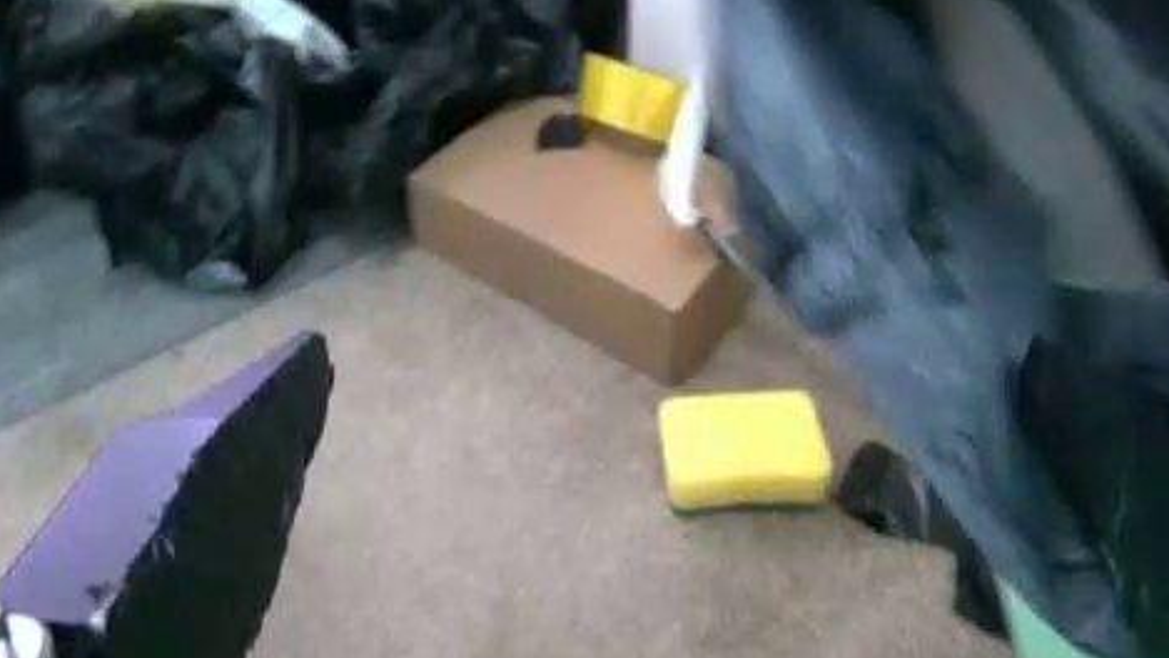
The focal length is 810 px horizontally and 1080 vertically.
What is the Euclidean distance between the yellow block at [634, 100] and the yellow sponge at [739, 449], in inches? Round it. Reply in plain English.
The Euclidean distance from the yellow block at [634, 100] to the yellow sponge at [739, 449] measures 12 inches.

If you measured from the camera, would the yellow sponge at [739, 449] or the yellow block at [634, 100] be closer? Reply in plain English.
Between the yellow sponge at [739, 449] and the yellow block at [634, 100], the lens is nearest to the yellow sponge.

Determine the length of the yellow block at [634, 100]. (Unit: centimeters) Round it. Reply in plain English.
The object referred to as the yellow block at [634, 100] is roughly 10 centimeters long.

